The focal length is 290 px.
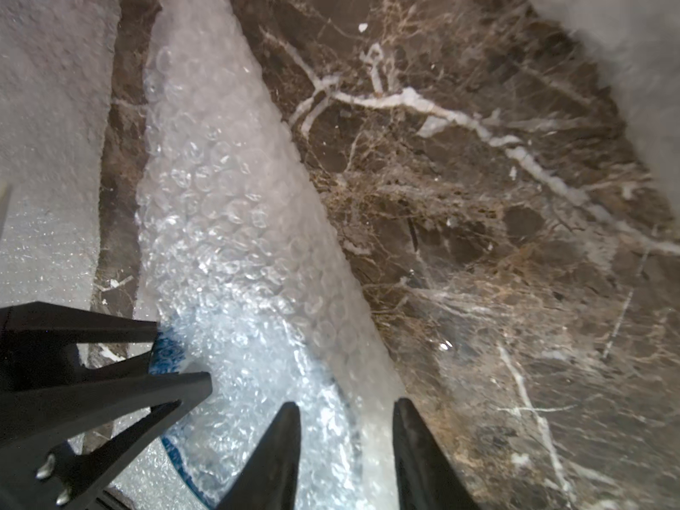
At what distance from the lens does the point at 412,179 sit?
0.464ft

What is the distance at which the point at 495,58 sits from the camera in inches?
4.75

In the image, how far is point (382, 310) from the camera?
0.16 meters

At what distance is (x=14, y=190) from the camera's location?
0.25 meters

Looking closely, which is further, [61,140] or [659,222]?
[61,140]

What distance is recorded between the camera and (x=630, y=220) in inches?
4.56

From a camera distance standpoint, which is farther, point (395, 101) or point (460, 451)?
point (460, 451)

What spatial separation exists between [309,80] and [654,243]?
0.17 m

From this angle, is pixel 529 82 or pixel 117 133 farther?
pixel 117 133

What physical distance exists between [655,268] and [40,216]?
15.88 inches

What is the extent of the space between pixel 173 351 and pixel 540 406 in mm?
197

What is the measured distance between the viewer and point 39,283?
26.2cm

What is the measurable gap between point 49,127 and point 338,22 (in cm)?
23.0

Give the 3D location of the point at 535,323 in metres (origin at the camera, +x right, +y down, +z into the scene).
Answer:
(0.094, 0.031, 0.135)

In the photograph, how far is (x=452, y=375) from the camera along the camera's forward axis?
15.4 centimetres

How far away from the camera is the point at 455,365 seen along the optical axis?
0.15 metres

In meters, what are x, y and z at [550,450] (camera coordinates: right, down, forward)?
(0.108, 0.094, 0.144)

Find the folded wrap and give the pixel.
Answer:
(226,220)
